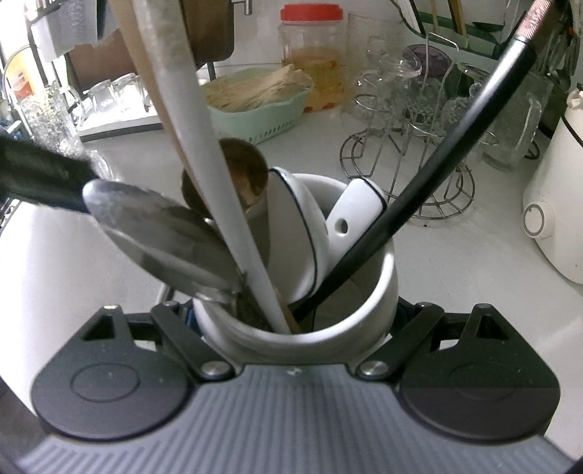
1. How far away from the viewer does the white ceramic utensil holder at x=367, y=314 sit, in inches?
3.0
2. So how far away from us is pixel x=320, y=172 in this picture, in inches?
11.6
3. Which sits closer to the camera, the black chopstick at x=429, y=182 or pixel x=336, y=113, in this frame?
black chopstick at x=429, y=182
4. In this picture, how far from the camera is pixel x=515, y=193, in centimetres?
27.3
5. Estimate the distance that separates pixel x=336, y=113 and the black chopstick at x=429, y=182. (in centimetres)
35.3
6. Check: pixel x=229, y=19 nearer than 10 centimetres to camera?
no
